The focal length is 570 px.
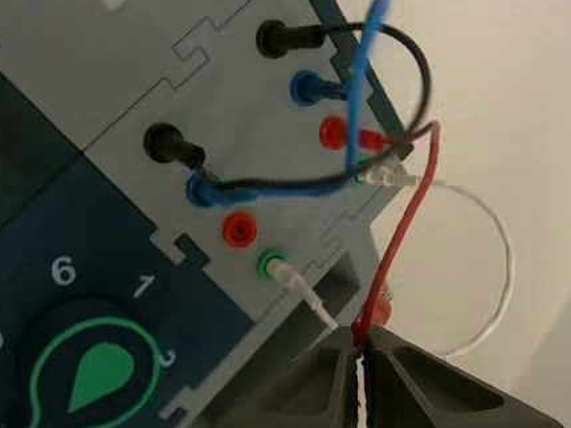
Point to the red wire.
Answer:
(403,227)

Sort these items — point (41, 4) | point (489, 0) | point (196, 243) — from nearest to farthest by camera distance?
point (41, 4)
point (196, 243)
point (489, 0)

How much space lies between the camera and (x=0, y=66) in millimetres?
171

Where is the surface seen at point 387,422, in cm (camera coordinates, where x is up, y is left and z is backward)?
(-4.1, -2.0, -10.7)

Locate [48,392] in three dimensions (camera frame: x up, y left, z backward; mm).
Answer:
(-56, 74, -177)

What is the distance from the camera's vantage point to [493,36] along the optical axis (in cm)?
39.3

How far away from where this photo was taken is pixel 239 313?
0.233m

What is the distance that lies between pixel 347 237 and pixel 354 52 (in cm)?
7.9

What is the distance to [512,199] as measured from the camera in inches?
17.65

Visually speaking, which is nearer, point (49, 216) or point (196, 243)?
point (49, 216)

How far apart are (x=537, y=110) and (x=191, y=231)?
0.334 meters

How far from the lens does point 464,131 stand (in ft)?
1.313

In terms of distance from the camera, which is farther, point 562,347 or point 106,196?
point 562,347

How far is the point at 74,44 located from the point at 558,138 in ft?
1.328

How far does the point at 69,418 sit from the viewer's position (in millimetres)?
183

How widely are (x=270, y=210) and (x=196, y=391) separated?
81mm

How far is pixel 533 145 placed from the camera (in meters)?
0.444

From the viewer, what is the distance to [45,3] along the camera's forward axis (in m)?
0.173
